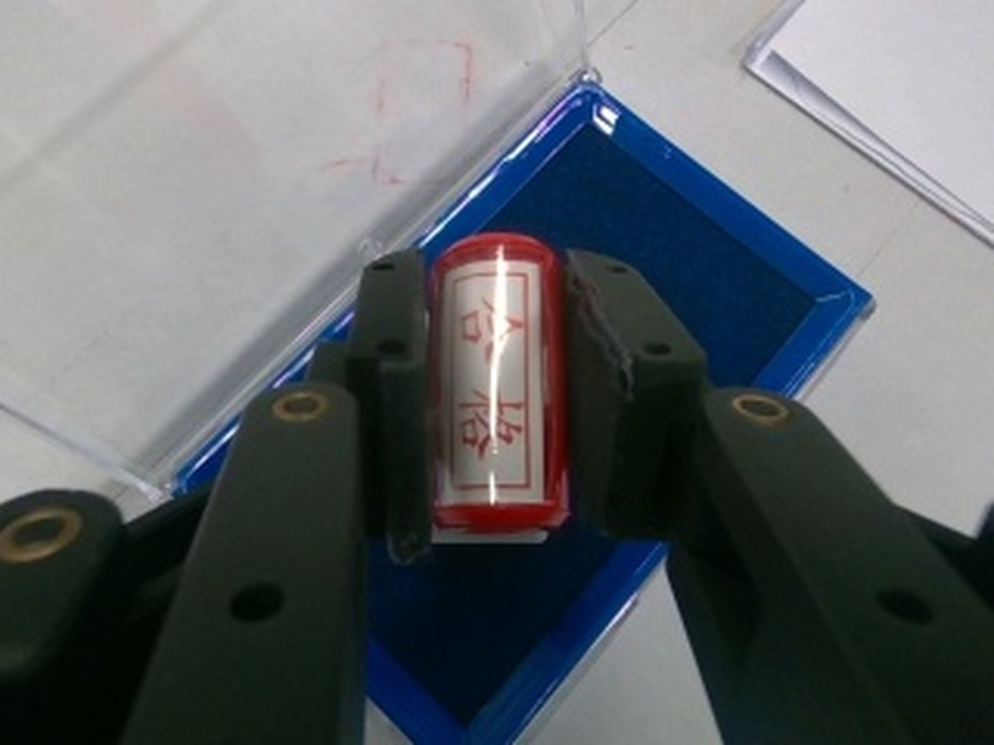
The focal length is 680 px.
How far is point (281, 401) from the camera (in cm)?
8.2
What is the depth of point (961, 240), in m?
0.17
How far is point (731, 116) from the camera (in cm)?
17.5
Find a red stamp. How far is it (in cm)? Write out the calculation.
Location: (498, 380)
Edges: (495, 234), (501, 541)
Span in pixels = √((501 - 495)² + (541 - 234)²) = 307 px
True span ≈ 4.9 cm
Depth = focal length · true span / span in pixels = 680 · 4.9 / 307 = 10.9 cm
